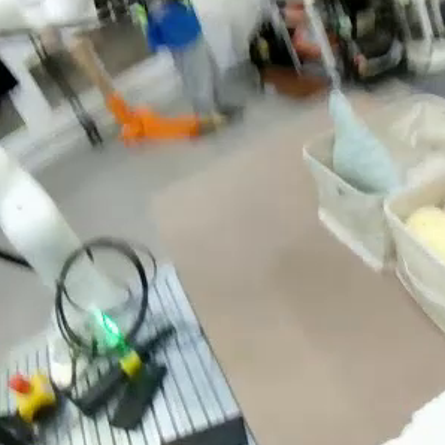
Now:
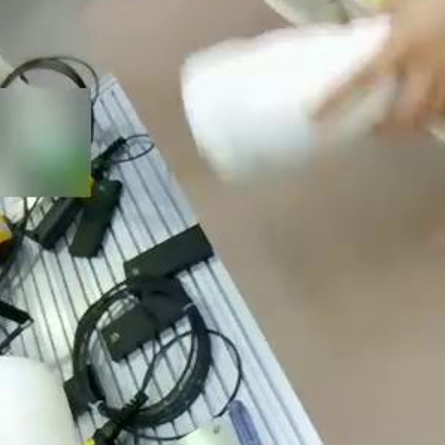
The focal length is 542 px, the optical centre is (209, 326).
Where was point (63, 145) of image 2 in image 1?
[116, 322]
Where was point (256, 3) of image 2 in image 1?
[311, 220]
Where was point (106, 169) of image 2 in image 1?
[154, 351]
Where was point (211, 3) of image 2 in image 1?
[271, 210]
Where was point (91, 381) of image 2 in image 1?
out of view
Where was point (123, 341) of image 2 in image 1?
out of view
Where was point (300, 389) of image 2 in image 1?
out of view
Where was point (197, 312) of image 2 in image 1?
out of view
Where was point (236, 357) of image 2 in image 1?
out of view
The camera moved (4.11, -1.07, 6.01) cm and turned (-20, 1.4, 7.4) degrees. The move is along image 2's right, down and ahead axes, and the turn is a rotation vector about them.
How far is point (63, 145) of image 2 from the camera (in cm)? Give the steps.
Match in image 1: (116, 322)
Lens distortion: too large to triangulate
Depth by eye ≈ 100.3 cm
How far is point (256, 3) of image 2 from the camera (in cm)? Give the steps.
Match in image 1: (311, 220)
Lens distortion: too large to triangulate
Depth by eye ≈ 75.7 cm
